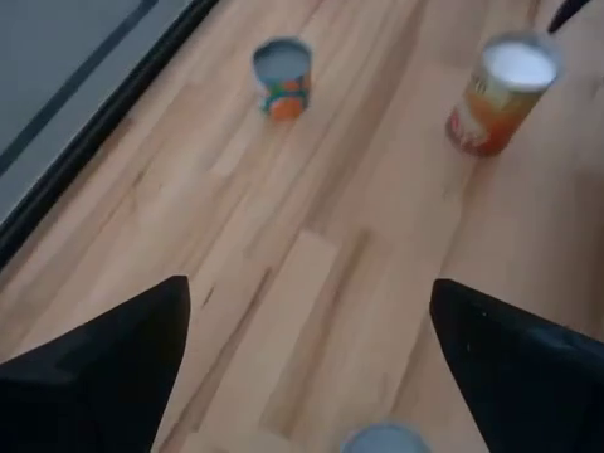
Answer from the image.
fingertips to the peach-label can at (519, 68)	352 mm
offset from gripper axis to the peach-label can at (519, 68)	196 mm right, 68 mm up
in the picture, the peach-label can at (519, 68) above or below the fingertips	above
